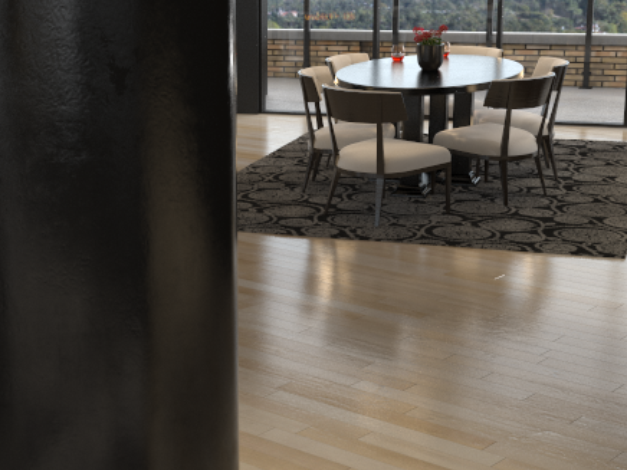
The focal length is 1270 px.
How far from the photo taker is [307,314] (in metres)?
5.84

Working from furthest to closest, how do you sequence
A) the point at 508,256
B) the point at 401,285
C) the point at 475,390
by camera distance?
the point at 508,256
the point at 401,285
the point at 475,390

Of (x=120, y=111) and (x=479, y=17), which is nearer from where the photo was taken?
(x=120, y=111)

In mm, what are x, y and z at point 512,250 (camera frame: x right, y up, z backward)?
(1070, -87, -7012)

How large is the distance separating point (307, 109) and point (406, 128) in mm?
647

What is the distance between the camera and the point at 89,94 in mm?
2536

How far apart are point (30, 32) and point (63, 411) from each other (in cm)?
81

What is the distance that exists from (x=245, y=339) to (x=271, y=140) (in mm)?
5273

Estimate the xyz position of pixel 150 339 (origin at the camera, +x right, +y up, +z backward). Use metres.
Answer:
(-0.35, -0.23, -2.71)

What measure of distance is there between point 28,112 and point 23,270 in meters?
0.33

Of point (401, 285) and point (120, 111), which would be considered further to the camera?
point (401, 285)

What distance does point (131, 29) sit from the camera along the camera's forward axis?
254 cm

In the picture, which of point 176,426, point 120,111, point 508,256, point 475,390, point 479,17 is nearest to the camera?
point 120,111

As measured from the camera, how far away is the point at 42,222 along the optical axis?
2.57m

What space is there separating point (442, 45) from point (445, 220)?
1.55 metres

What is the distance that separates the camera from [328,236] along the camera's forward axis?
7273 mm

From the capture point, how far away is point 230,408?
9.60ft

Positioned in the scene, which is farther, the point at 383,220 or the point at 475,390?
the point at 383,220

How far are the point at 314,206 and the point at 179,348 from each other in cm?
528

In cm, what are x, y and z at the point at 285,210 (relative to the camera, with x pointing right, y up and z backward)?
(-18, 15, -789)

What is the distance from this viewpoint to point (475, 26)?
37.4 ft

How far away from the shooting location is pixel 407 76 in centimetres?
830

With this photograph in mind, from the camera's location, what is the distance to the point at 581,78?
11236mm
